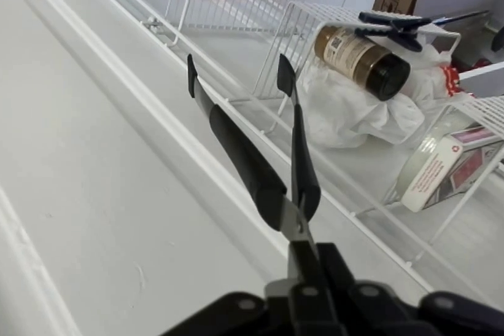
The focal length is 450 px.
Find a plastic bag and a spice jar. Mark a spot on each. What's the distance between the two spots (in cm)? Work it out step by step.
Plastic bag: at (352, 117), depth ≈ 47.2 cm
Spice jar: at (360, 58), depth ≈ 46.5 cm
Offset across the image ≈ 5.9 cm
Depth offset = 47.2 − 46.5 = 0.7 cm
Distance = √(offset across the image² + depth offset²) = √(5.9² + 0.7²) = 5.9 cm
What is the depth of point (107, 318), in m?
0.265
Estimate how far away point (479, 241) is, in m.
0.458
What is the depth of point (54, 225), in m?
0.307
